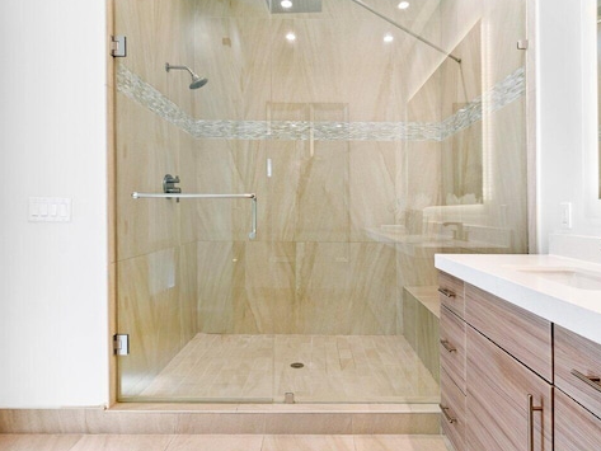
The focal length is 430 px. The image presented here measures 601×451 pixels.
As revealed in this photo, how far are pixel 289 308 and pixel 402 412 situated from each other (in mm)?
859

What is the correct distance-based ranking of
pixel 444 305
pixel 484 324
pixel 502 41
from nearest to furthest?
1. pixel 484 324
2. pixel 444 305
3. pixel 502 41

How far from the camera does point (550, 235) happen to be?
1.91m

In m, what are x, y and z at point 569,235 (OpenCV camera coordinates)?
(1.15, 0.04, 1.77)

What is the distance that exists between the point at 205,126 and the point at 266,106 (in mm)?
384

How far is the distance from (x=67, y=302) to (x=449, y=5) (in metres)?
2.55

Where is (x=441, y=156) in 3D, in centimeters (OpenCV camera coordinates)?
(80, -39, 241)

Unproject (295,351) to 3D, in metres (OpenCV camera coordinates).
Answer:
(-0.02, 0.71, 2.48)

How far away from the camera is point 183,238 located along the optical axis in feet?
8.47

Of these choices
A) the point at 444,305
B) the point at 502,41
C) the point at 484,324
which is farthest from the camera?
the point at 502,41

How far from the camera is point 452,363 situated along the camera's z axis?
171 cm

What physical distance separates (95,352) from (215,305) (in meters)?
0.65

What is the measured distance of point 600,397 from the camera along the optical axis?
0.84m

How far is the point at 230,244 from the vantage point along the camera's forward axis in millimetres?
2569

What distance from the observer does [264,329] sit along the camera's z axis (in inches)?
102

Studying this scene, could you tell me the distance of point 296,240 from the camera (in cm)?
253

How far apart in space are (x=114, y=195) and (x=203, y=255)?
0.59 m

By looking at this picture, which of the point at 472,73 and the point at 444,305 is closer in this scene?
the point at 444,305

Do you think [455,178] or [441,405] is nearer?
[441,405]

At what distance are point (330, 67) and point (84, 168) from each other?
1411 millimetres

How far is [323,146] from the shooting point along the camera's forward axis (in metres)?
2.50

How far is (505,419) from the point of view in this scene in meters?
1.24
